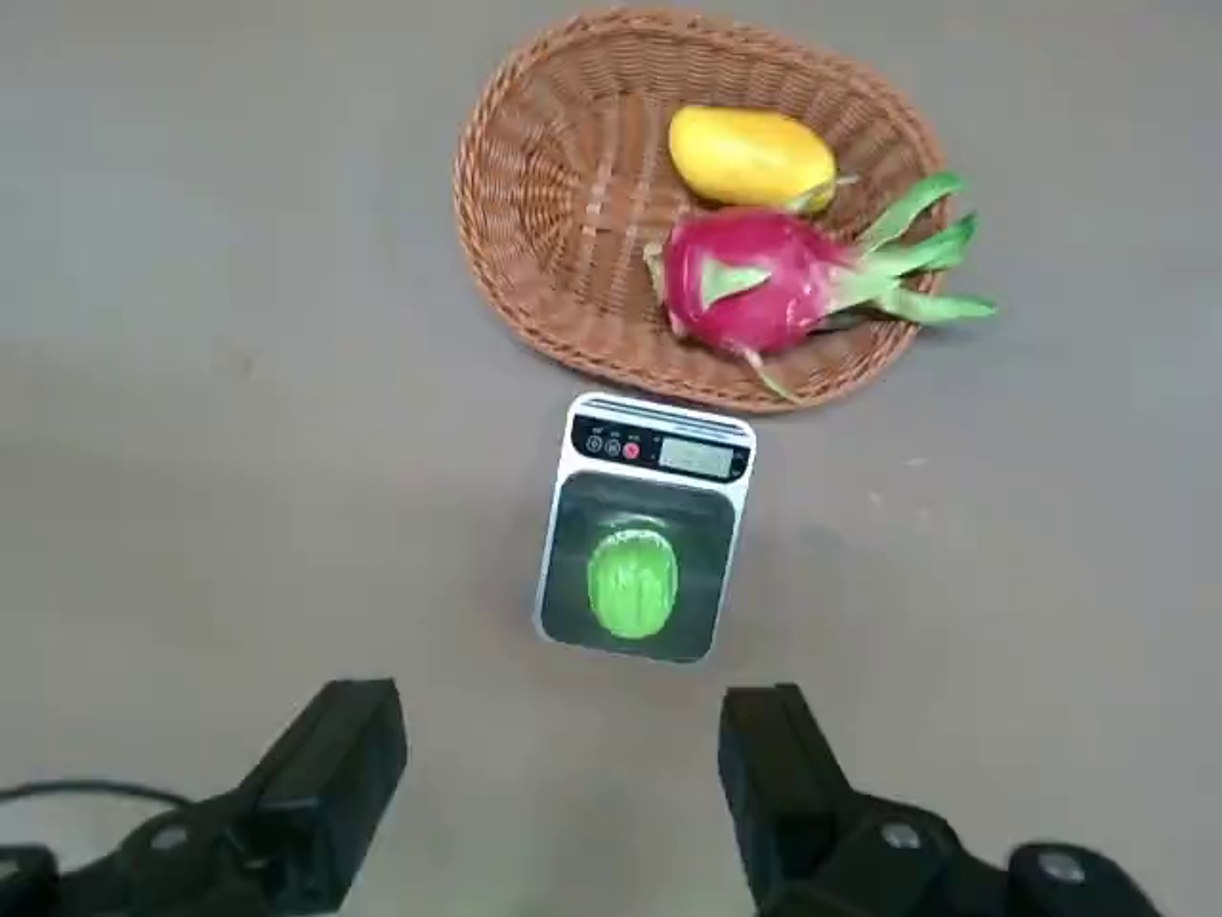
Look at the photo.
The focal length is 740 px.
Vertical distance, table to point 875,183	2.3 cm
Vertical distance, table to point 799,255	11.8 cm
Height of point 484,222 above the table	4.8 cm
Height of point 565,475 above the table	2.1 cm
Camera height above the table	59.2 cm
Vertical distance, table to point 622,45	5.5 cm
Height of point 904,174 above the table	4.7 cm
